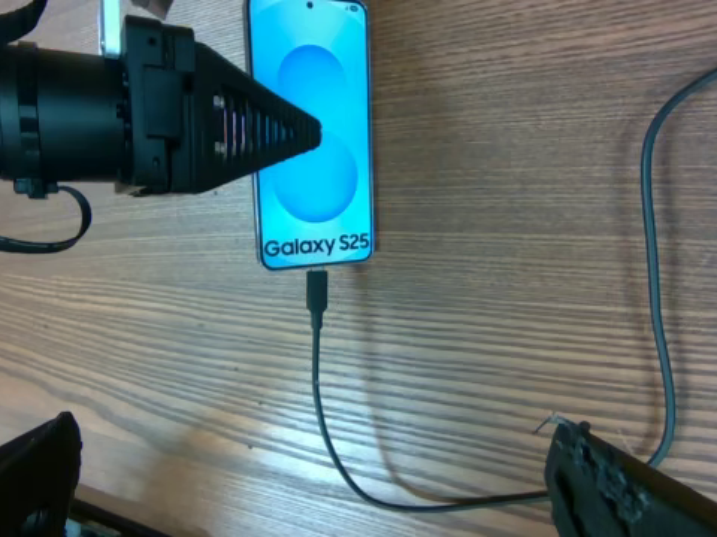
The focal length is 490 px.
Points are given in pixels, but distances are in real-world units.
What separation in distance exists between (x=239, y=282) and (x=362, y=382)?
11.1cm

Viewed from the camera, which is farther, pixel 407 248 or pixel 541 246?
pixel 407 248

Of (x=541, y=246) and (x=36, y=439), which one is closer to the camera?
(x=36, y=439)

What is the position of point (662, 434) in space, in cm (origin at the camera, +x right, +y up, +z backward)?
(14.9, -8.2, -25.1)

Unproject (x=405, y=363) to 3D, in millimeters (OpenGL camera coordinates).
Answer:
(28, -58, -299)

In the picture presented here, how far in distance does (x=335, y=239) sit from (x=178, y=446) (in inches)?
9.50

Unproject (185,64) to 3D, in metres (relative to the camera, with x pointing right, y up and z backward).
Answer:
(-0.072, 0.085, -0.195)

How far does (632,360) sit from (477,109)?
148 millimetres

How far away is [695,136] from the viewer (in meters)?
0.227

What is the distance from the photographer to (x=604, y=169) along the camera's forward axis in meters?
0.242

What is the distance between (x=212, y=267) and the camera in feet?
1.139

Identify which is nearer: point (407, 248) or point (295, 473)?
point (407, 248)

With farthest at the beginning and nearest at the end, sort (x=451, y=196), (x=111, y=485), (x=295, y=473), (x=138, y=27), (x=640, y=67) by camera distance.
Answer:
(x=111, y=485)
(x=295, y=473)
(x=451, y=196)
(x=640, y=67)
(x=138, y=27)

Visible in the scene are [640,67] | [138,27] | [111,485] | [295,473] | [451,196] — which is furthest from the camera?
[111,485]

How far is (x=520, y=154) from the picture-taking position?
0.255m

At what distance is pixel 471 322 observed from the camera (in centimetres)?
27.9

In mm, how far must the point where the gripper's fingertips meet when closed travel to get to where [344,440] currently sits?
245

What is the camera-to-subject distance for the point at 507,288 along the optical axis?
0.268 metres

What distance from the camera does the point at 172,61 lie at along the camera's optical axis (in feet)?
0.630

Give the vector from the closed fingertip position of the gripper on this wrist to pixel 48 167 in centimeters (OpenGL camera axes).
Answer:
(-12.1, 7.7, -9.6)

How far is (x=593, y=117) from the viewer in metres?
0.241

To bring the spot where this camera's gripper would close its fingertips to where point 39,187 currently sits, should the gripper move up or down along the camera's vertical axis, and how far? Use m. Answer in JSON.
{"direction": "up", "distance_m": 0.070}

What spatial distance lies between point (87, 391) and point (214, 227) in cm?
22.9

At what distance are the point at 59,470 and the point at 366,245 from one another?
0.220 m

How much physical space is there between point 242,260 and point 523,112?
0.651 ft

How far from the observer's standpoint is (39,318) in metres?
0.445

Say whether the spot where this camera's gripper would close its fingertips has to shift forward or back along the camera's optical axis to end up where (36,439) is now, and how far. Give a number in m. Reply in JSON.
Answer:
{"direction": "back", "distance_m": 0.017}
